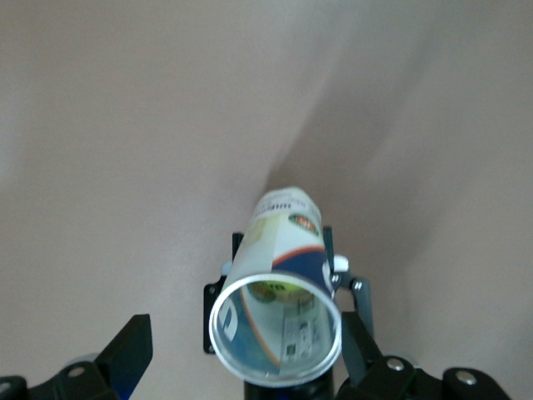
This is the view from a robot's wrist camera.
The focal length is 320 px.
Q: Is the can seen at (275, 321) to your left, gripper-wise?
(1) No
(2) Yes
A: 1
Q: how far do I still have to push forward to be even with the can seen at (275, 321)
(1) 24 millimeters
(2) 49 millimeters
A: 2
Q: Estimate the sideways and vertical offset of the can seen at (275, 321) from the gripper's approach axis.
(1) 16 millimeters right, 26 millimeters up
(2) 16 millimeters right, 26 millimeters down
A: 2
